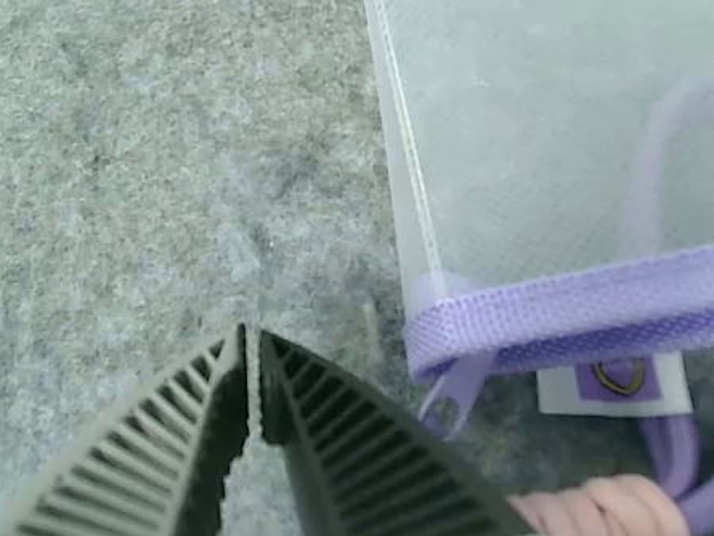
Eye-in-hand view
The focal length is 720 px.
Query: What's the camera's distance to point 217,350, in cm?
Result: The photo places point 217,350 at a depth of 12.3 cm.
Query: In this photo, does point 159,159 lie less than 40 cm from the point the shot was taken from? Return a boolean.
Result: True
Query: Point 133,483 and point 345,124: which one is nearer to the camera?
Result: Checking point 133,483 against point 345,124, the one with less depth is point 133,483.
Query: So is point 506,421 further from the camera than 8 cm, would you say? Return a boolean.
Result: True
Query: Check whether the distance from the camera to point 509,169 exceeds 40 cm. Return a boolean.
Result: False
Query: distance camera point 485,111
(Unit: cm)
Result: Point 485,111 sits 17.4 cm from the camera.
